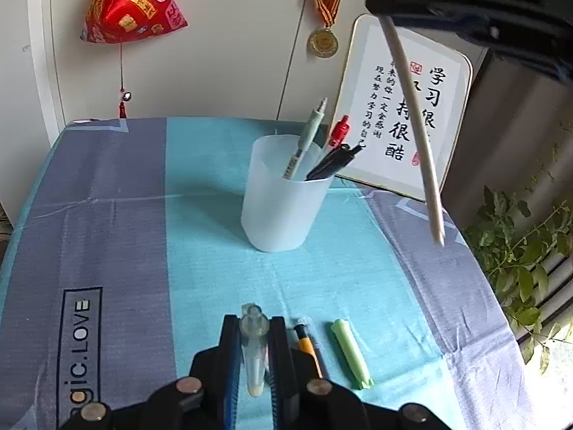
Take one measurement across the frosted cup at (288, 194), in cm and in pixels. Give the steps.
Physical size: about 6.9 cm
Endpoints: (246, 188), (322, 200)
Apparent size = sqrt((322 - 246)^2 + (200 - 188)^2) = 77 px
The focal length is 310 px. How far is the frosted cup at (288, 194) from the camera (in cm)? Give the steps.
Depth = focal length * physical size / apparent size = 310 * 6.9 / 77 = 27.8 cm
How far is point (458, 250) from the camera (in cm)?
37.1
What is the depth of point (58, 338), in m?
0.21
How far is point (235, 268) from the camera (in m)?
0.29
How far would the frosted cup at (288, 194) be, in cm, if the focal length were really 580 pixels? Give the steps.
Depth = focal length * physical size / apparent size = 580 * 6.9 / 77 = 52.0 cm
